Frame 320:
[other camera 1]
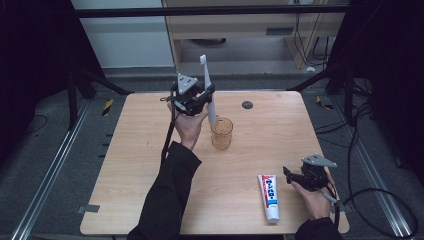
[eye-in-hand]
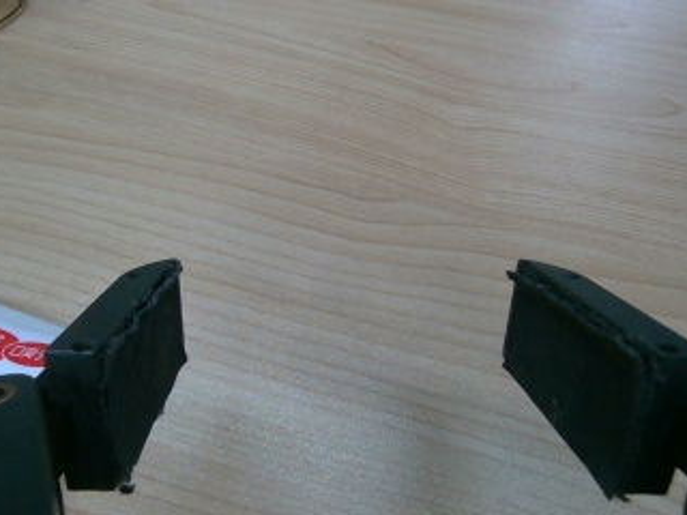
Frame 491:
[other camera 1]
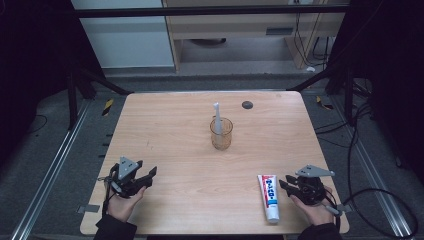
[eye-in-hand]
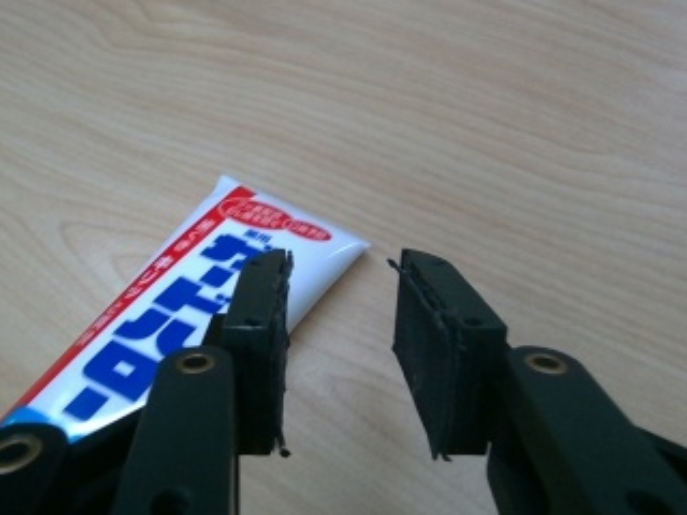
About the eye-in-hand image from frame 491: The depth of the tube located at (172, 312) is 126 millimetres.
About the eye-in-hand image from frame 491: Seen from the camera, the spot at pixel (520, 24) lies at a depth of 230 millimetres.
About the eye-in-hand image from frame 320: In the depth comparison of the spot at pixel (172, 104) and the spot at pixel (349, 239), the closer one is the spot at pixel (349, 239).
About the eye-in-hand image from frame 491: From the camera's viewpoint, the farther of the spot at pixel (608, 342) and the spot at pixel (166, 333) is the spot at pixel (608, 342).
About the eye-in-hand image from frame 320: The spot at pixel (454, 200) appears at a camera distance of 175 millimetres.
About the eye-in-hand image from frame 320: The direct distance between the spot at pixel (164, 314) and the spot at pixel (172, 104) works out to 139 millimetres.
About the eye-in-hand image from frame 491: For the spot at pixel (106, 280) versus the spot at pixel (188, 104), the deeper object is the spot at pixel (188, 104).
